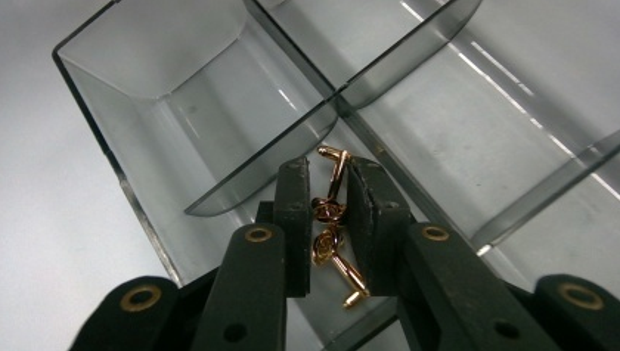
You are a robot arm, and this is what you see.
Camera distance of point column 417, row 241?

approximately 6.9 centimeters

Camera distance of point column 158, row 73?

approximately 12.8 centimeters

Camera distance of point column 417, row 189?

approximately 10.6 centimeters

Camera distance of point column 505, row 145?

approximately 10.5 centimeters

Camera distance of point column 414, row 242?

approximately 6.8 centimeters

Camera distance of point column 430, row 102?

approximately 11.3 centimeters

